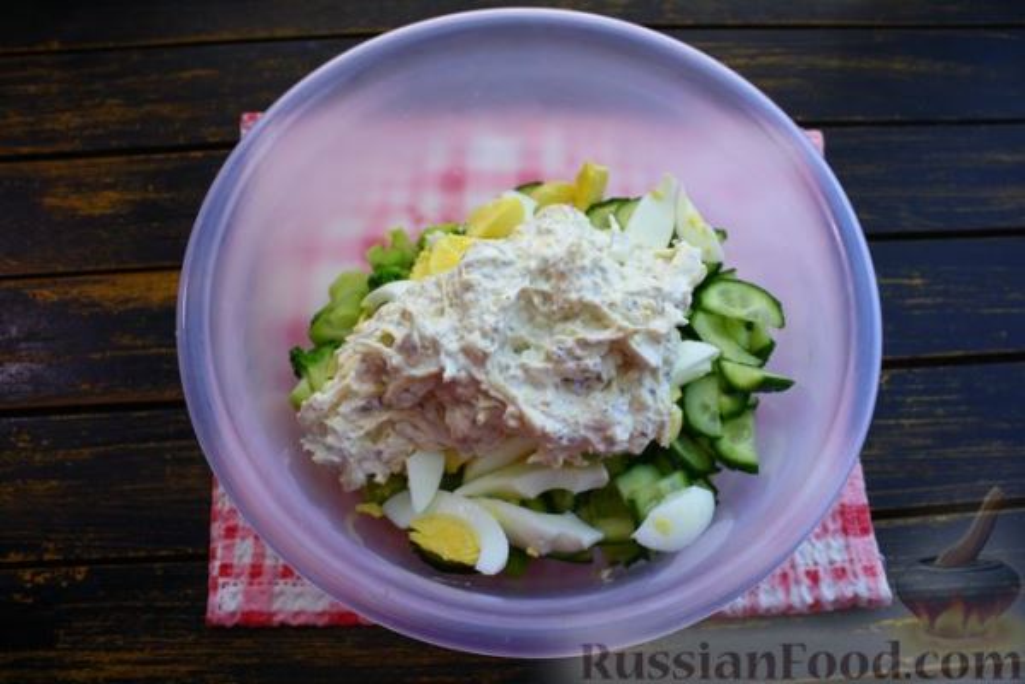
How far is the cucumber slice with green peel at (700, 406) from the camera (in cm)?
46.9
